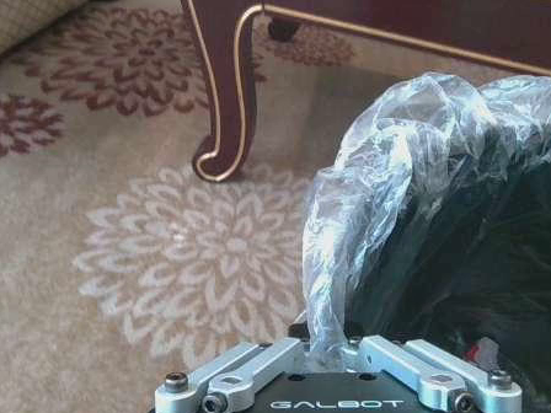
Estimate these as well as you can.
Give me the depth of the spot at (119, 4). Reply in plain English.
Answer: Looks like 139cm.
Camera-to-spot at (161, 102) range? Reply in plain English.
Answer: That's 103cm.
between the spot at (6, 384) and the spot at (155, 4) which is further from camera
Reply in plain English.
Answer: The spot at (155, 4) is more distant.
